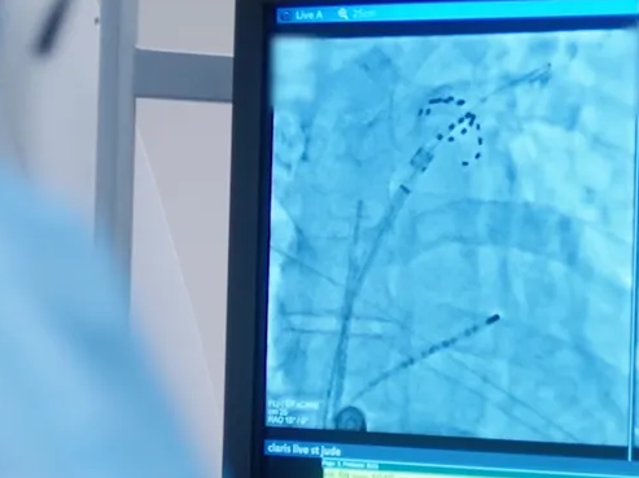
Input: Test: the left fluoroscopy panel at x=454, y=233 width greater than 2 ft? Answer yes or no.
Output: No
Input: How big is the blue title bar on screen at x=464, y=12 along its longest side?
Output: Approximately 0.8 ft
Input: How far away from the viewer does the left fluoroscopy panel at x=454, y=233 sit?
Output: Approximately 4.6 ft
